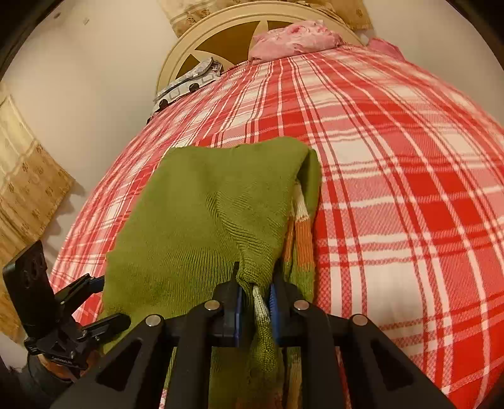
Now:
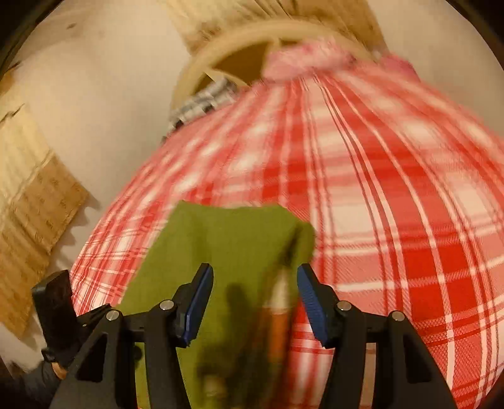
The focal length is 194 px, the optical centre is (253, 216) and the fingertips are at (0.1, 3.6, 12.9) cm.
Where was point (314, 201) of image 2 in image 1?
[314, 141]
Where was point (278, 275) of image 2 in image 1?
[296, 190]
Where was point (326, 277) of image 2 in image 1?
[336, 196]
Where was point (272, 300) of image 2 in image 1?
[295, 210]
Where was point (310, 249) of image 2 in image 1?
[317, 173]
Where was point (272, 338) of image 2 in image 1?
[301, 246]
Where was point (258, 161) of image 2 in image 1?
[253, 117]
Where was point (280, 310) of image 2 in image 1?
[305, 217]
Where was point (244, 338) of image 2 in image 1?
[276, 252]
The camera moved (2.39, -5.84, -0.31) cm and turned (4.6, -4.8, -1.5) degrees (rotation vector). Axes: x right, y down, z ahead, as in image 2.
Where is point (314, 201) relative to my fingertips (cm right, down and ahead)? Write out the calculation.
In image 1: (314, 141)
Lens distortion: too large to triangulate
Depth by eye: about 22.8 cm
Right of the camera: about 7.5 cm
Down from the camera: about -1.8 cm
Offset = (right, down, depth) - fingertips = (7.5, -1.8, 22.8) - (0.1, 3.6, 12.9) = (7.4, -5.4, 9.9) cm
Between the fingers? no
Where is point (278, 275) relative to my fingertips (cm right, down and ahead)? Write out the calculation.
In image 1: (296, 190)
Lens distortion: small
Without the rotation = (296, 190) rotated by (-4.6, 4.8, 1.5) degrees = (314, 207)
Parallax in y = 207 - 275 = -68 px
Pixels from centre = 207 - 216 = -9 px
Depth = (focal length * move down - pixels from centre * move ahead) / parallax = (194 * (-5.84) - (-9) * (-0.31)) / (-68) = (-1132.96 - 2.79) / (-68) = -1135.75 / (-68) = 16.7 cm
Right of the camera: about 2.2 cm
Down from the camera: about 5.2 cm
Offset = (right, down, depth) - fingertips = (2.2, 5.2, 16.7) - (0.1, 3.6, 12.9) = (2.1, 1.6, 3.8) cm
Between the fingers? no
